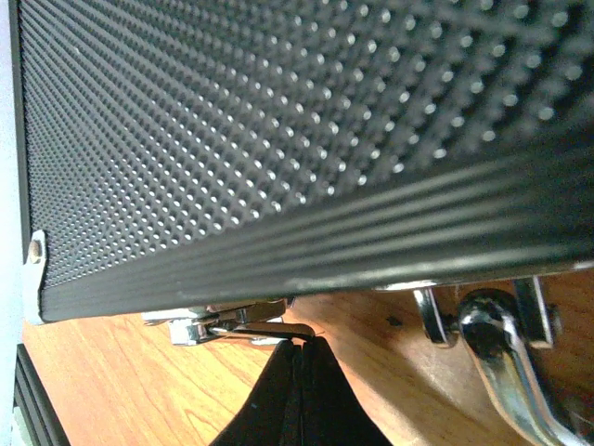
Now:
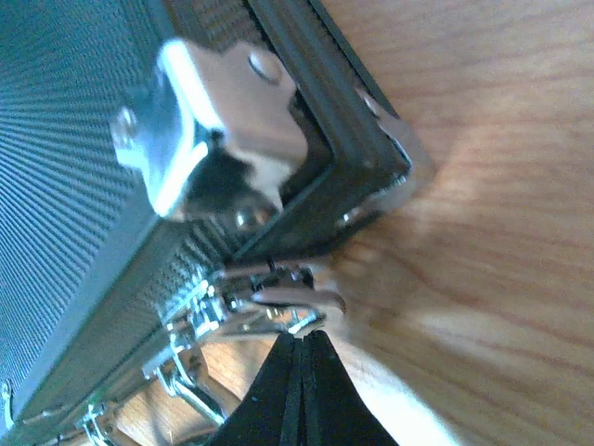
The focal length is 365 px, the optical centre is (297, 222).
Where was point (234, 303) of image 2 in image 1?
moved
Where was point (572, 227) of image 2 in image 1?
out of view
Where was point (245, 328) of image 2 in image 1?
moved
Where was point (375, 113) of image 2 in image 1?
out of view
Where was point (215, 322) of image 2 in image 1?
moved
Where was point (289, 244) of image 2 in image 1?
moved
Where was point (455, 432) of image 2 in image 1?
out of view
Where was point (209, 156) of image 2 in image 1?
out of view
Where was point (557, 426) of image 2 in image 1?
out of view
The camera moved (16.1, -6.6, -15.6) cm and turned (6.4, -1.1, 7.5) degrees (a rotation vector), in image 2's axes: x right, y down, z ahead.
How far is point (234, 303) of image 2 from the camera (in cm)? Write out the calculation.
In image 1: it moved, so can't triangulate
Depth by eye ≈ 7.8 cm
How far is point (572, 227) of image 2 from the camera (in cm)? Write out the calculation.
In image 1: out of view, so can't triangulate
Depth by eye ≈ 6.8 cm
